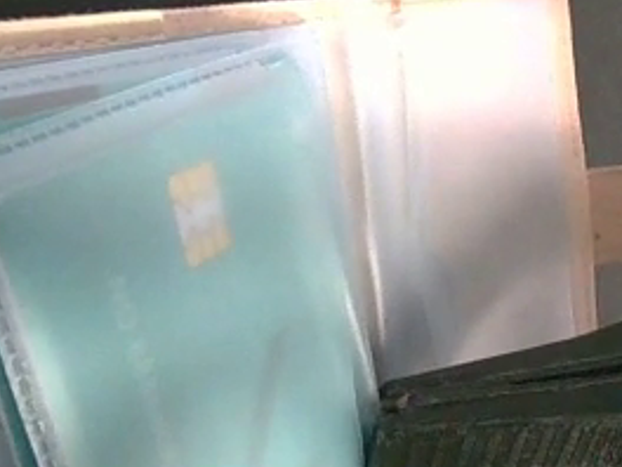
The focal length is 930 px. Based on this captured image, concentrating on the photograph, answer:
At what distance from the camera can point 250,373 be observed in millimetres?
117

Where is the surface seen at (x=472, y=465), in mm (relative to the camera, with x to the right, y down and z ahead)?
(23, 34, 130)

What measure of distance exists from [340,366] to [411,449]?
1.6 centimetres

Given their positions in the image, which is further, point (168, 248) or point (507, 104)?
point (507, 104)

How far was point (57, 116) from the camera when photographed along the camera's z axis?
0.324 feet

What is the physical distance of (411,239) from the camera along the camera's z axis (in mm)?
151

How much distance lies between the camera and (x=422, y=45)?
0.502ft

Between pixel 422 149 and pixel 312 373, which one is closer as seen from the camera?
pixel 312 373

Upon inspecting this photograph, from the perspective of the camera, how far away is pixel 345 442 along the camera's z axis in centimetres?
13.3

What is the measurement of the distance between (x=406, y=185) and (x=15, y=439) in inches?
3.02

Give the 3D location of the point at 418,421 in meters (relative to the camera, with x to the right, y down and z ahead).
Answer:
(0.016, 0.028, 0.133)

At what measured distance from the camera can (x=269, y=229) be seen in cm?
12.0

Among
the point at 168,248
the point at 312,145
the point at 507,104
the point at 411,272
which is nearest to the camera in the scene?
the point at 168,248

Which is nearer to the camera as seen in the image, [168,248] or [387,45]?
[168,248]

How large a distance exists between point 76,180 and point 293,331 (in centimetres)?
3.8

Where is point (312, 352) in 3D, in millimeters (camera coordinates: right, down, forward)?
(0, 16, 127)

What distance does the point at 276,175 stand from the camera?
0.400 ft

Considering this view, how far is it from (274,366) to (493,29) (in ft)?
0.27

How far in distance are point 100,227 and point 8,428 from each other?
0.073 ft

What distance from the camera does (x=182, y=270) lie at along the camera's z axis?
109 millimetres

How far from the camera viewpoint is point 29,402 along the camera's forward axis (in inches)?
3.69

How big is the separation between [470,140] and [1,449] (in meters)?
0.10

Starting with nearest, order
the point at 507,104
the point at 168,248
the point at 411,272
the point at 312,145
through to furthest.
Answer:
the point at 168,248 < the point at 312,145 < the point at 411,272 < the point at 507,104
